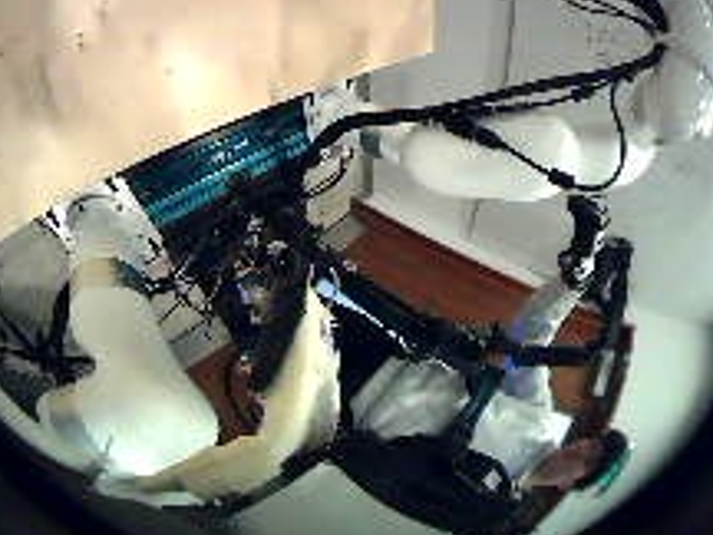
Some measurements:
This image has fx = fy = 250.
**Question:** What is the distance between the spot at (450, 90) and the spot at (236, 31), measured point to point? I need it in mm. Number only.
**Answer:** 1084

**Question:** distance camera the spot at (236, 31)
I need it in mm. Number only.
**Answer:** 189

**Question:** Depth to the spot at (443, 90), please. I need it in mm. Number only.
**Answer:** 938

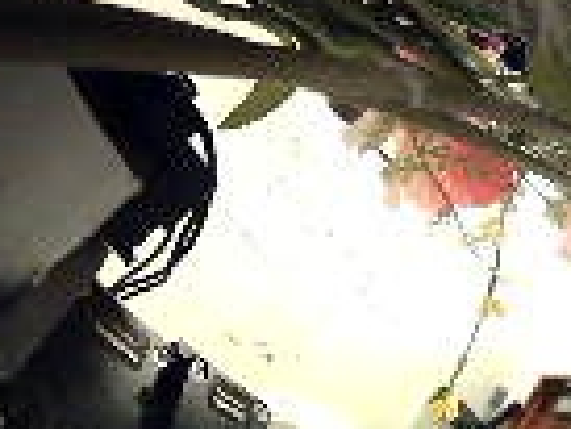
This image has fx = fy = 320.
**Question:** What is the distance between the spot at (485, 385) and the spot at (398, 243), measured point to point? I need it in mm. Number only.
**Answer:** 870

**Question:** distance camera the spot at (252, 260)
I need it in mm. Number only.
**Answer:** 1292

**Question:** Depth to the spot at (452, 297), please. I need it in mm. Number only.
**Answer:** 1390

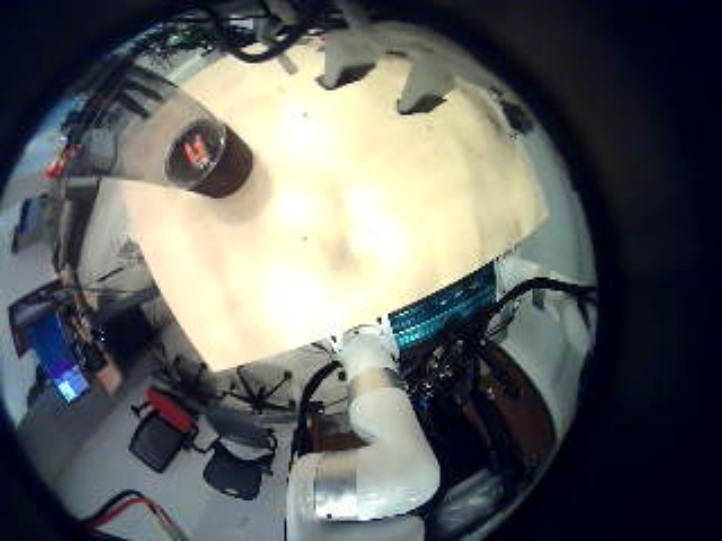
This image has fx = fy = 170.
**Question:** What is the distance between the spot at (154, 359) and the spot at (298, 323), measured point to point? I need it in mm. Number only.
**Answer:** 2338

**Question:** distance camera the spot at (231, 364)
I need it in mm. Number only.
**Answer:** 400

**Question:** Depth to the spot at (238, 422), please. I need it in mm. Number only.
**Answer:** 892

